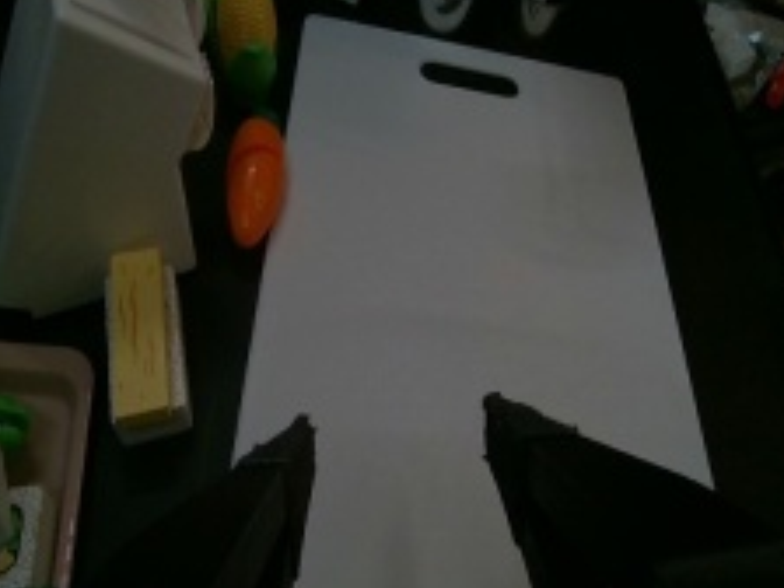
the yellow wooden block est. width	2.8 cm
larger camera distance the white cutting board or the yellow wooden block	the white cutting board
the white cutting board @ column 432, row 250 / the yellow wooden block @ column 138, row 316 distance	18.6 cm
